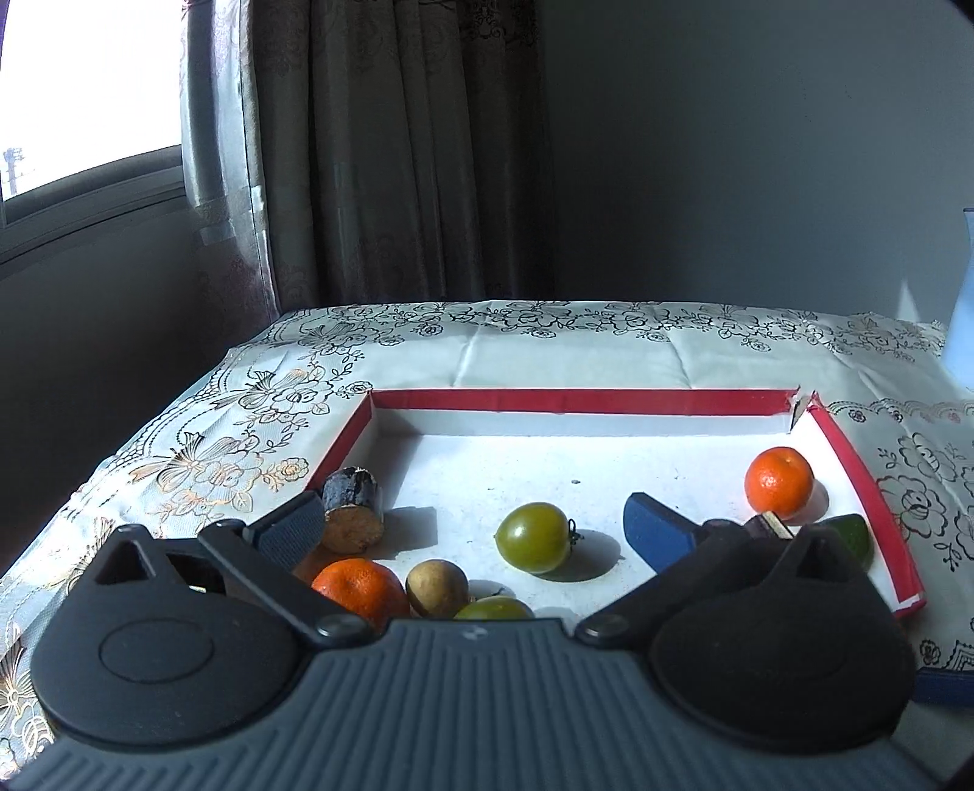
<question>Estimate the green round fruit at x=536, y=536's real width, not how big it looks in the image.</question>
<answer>3.3 centimetres</answer>
